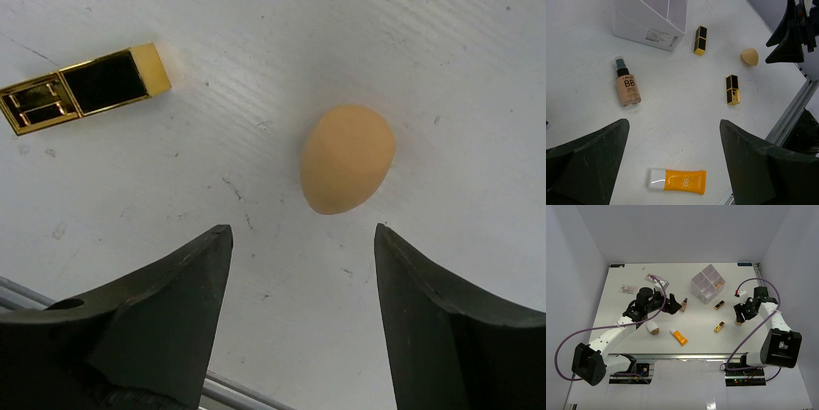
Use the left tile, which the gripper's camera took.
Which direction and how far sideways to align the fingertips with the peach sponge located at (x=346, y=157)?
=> Right by 18 mm.
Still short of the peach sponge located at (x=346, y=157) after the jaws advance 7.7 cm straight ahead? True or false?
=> False.
